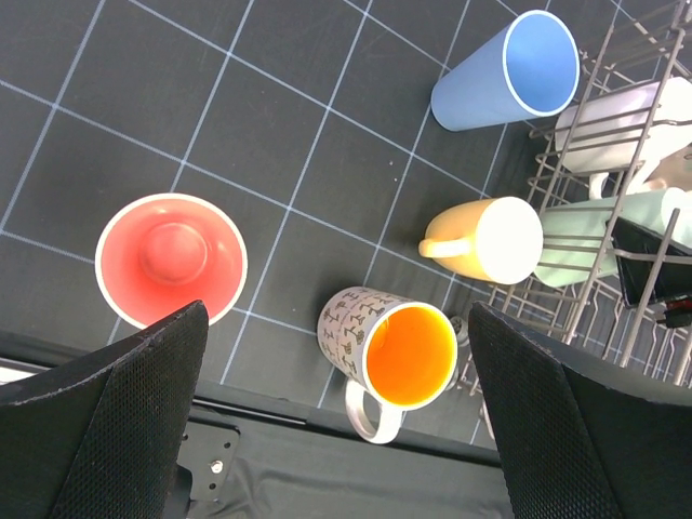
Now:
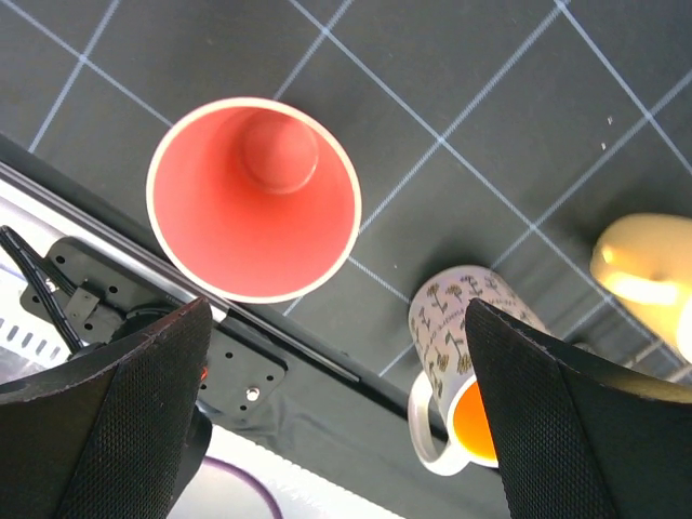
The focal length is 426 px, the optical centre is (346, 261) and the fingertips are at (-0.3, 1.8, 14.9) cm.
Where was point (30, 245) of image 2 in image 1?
out of view
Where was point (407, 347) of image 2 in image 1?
[330, 373]
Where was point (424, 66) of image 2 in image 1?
[258, 165]
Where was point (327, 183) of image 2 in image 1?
[220, 257]
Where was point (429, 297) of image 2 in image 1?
[326, 319]
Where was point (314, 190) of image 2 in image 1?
[212, 267]
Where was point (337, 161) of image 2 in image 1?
[226, 232]
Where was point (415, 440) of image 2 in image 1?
[360, 432]
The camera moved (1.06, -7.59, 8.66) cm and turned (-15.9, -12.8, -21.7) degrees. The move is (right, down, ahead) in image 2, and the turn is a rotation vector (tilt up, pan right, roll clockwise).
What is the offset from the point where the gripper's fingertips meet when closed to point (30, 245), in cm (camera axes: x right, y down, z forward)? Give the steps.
In image 1: out of view, so can't triangulate
Depth by eye ≈ 29.5 cm
Right of the camera ≈ -22.2 cm
Down from the camera ≈ -1.1 cm
Offset = (right, down, depth) − fingertips = (-22.2, -1.1, 29.5) − (-0.3, 1.8, 14.9) = (-21.9, -2.9, 14.6) cm
Between the fingers? no
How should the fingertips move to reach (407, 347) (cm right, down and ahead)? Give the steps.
In image 1: (330, 373)
Lens distortion: small
With the camera's turn undone = (330, 373) rotated by (15.9, 12.8, 21.7) degrees = (406, 259)
Disparity in y = 259 − 347 = -88 px
Pixels from centre = 259 − 261 = -2 px
Depth = (focal length × move down − pixels from centre × move ahead) / disparity = (426 × (-7.59) − (-2) × 8.66) / (-88) = (-3233.34 − (-17.32)) / (-88) = -3216.02 / (-88) = 36.5 cm
Right of the camera = (x − centre x) × depth / focal length = (407 − 346) × 36.5 / 426 = 5.2 cm
Down from the camera = (y − centre y) × depth / focal length = (347 − 261) × 36.5 / 426 = 7.4 cm
Offset = (right, down, depth) − fingertips = (5.2, 7.4, 36.5) − (-0.3, 1.8, 14.9) = (5.5, 5.6, 21.6) cm
Between the fingers? no
